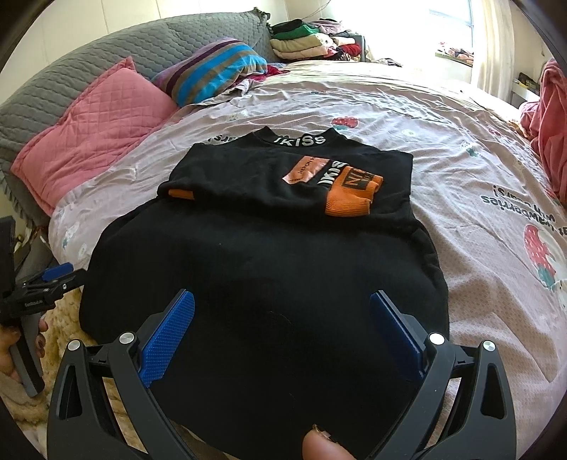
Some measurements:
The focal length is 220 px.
**Question:** Find the distance between pixel column 369, row 282 and the camera. A rough figure will do. Reply in plain English.
**Answer:** It's about 6 inches away.

**Question:** Along the viewing direction, how far away is pixel column 361, row 224? A rough figure will do. Reply in plain English.
**Answer:** Estimated at 9 inches.

**Question:** Is it the case that pixel column 359, row 278 is closer to the camera than pixel column 355, row 88?
**Answer:** yes

**Question:** Work out how far pixel column 173, row 399 is from pixel column 425, row 260. A rough figure will do. Reply in plain English.
**Answer:** Around 10 inches.

**Question:** camera to pixel column 425, row 260 distance pls
A rough figure will do. Reply in plain English.
**Answer:** 7 inches.

